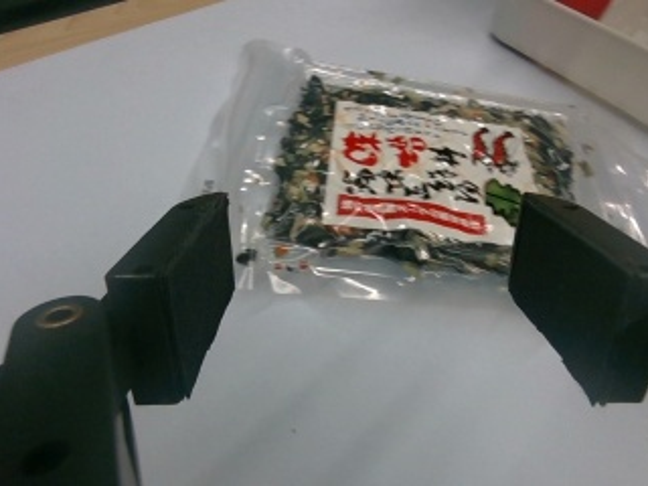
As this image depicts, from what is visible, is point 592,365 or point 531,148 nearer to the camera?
point 592,365

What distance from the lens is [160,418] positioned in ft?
0.573

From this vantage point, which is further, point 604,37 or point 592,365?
point 604,37

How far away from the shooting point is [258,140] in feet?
0.818

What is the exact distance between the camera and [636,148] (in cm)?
30.0

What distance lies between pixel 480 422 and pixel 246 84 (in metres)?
0.233

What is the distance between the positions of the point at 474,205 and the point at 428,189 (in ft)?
0.085

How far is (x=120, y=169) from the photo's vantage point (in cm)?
24.7

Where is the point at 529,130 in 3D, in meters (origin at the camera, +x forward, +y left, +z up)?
(0.277, -0.133, 0.073)

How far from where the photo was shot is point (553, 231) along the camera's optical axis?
3.42 inches

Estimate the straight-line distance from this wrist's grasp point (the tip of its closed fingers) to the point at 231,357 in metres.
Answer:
0.111

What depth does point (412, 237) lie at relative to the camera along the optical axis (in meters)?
0.213

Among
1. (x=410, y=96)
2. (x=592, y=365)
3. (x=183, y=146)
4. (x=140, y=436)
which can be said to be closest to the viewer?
(x=592, y=365)

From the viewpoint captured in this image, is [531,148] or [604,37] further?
[604,37]

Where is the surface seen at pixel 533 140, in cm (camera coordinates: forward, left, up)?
(27.2, -13.3, 6.5)

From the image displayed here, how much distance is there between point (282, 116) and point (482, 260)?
142 mm

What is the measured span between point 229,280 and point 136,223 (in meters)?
0.145

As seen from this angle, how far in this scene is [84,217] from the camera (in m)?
0.227

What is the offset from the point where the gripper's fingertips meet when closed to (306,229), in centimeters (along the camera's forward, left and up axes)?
(10.9, 1.8, 0.2)

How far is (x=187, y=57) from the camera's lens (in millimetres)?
311

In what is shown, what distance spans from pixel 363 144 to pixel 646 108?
0.214m

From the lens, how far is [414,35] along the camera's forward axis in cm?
35.7

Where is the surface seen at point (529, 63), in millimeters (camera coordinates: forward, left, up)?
(349, -167, 146)

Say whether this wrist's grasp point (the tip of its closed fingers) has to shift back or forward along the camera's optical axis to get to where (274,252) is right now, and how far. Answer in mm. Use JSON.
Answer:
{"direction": "forward", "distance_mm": 102}

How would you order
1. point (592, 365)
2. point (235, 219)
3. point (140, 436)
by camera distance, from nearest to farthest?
point (592, 365) → point (140, 436) → point (235, 219)

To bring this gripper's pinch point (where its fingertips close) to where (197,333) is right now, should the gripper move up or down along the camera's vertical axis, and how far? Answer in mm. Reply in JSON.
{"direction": "down", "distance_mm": 22}

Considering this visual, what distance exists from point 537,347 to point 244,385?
137 millimetres
